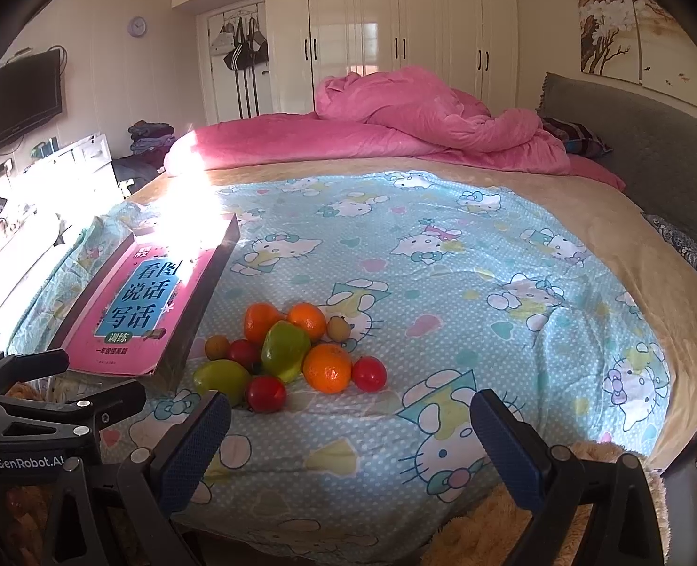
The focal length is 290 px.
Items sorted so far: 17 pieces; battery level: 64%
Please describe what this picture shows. Two dark robot grippers face a bed in a bedroom, where a pile of colourful fruit and a pink book lie on a blue cartoon-print cloth, with a pink quilt bunched up behind.
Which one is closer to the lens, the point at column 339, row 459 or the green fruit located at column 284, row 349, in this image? the point at column 339, row 459
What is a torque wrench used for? It is used to tighten a bolt or nut to a set amount of turning force.
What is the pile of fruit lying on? A blue cartoon-print cloth
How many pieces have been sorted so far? 17 pieces have been sorted so far.
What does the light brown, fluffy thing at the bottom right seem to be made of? It seems to be made of soft, plush fabric.
